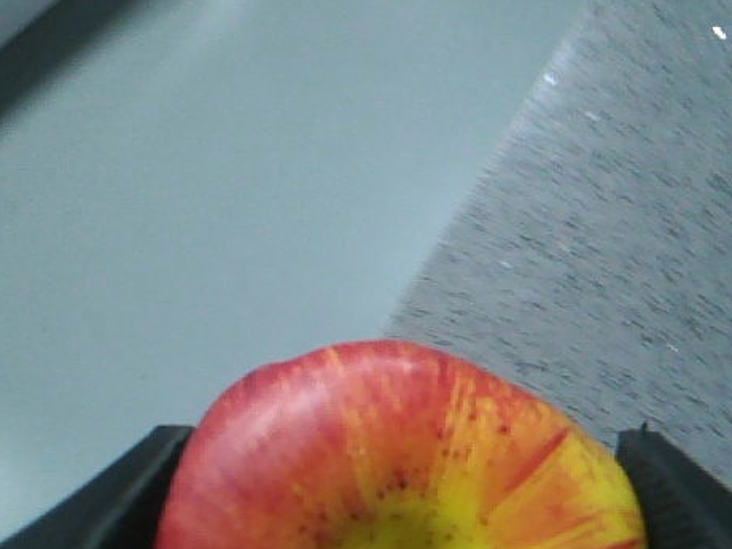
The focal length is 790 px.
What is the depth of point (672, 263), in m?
0.353
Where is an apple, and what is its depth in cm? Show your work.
Location: (389, 524)
Edge pixels: (161, 517), (640, 517)
Apparent span = 640 - 161 = 479 px
Real span ~ 5.8 cm
Depth = focal length * real span / apparent span = 790 * 5.8 / 479 = 9.6 cm
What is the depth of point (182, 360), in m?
1.317
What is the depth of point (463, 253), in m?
0.362
